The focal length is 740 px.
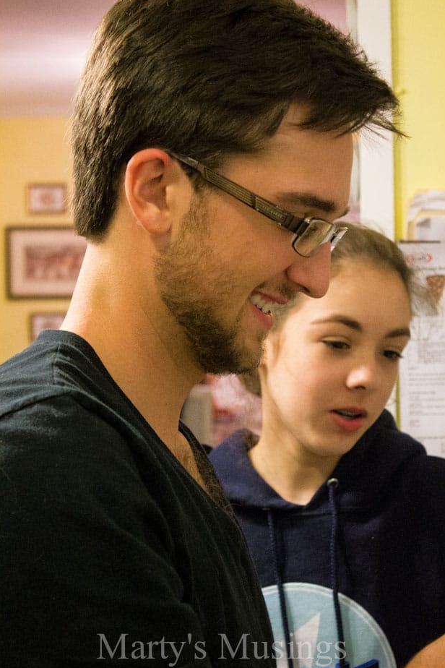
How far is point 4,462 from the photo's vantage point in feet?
1.77

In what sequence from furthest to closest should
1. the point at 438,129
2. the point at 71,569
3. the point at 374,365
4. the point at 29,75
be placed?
1. the point at 29,75
2. the point at 438,129
3. the point at 374,365
4. the point at 71,569

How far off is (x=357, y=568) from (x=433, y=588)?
0.12m

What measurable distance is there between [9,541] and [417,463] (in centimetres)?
90

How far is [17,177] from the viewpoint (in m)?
4.61

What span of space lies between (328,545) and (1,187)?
3941 millimetres

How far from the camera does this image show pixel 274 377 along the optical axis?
1.28 meters

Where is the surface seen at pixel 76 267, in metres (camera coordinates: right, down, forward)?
(-0.92, -0.42, 4.65)

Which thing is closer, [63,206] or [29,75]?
[29,75]

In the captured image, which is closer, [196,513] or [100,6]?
[196,513]

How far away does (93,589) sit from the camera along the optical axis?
1.76 feet

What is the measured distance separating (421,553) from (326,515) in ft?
0.54

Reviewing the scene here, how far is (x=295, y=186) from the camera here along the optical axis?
78 centimetres

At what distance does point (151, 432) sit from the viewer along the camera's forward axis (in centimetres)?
72

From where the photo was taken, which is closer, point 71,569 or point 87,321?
point 71,569

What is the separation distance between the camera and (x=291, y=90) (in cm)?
78

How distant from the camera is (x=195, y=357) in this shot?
0.83 metres

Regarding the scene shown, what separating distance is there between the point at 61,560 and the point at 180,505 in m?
0.16

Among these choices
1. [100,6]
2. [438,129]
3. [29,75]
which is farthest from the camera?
[29,75]

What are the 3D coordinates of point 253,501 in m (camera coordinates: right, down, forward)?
(0.05, 0.29, 1.27)

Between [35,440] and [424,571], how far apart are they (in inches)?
33.8

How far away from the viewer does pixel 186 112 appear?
2.53ft

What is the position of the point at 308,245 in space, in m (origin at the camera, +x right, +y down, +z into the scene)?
(0.10, -0.10, 0.83)
